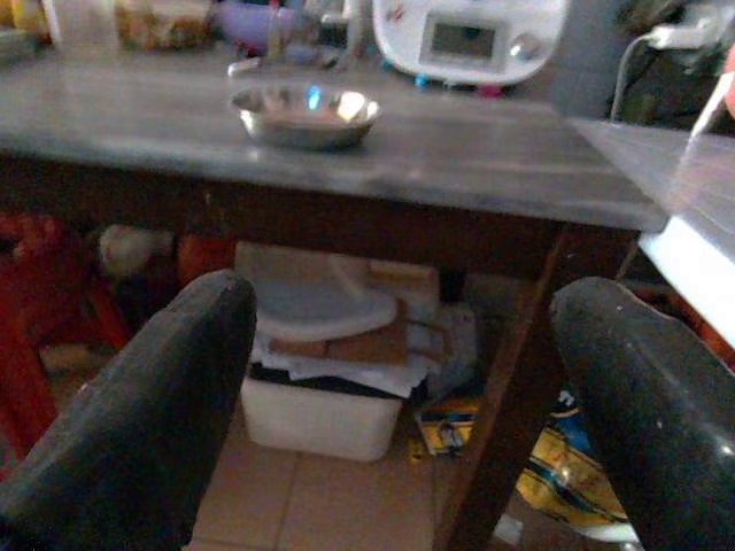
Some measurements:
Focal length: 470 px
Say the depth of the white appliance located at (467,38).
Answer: The range from the camera to the white appliance located at (467,38) is 0.645m.
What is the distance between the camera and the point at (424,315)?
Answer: Relative to the camera, the point at (424,315) sits at a depth of 0.891m.
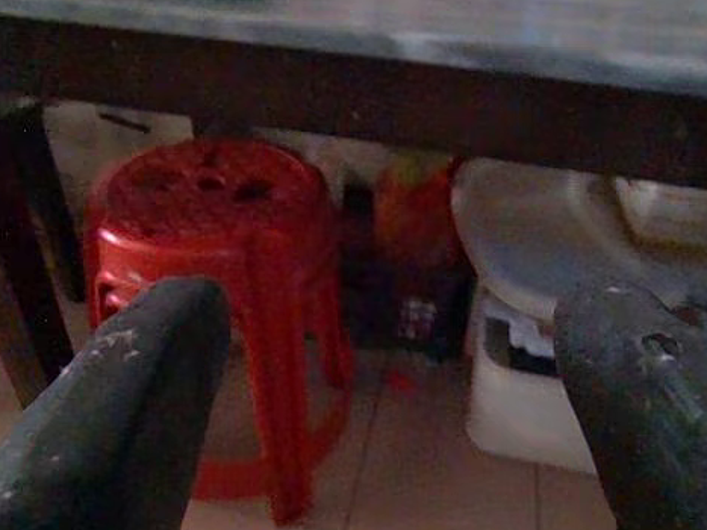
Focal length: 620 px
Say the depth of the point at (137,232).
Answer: The range from the camera to the point at (137,232) is 0.650m.
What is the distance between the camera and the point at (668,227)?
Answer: Relative to the camera, the point at (668,227) sits at a depth of 0.936m.
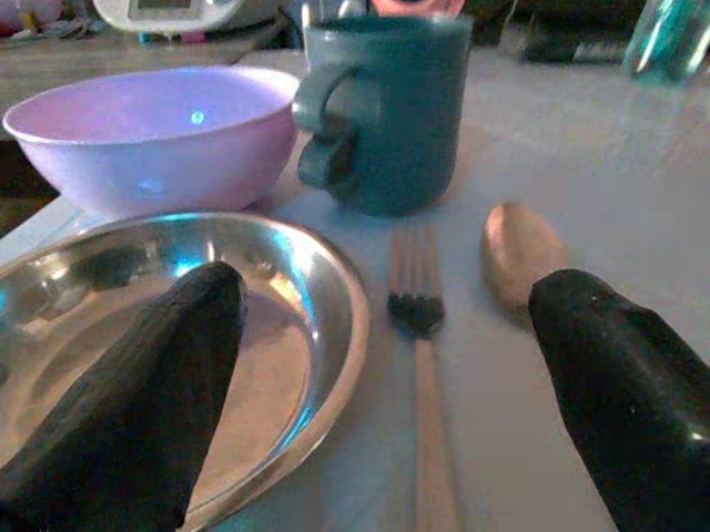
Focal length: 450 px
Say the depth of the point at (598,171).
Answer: The range from the camera to the point at (598,171) is 0.279m.
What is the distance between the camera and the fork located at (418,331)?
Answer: Relative to the camera, the fork located at (418,331) sits at a depth of 0.166m.
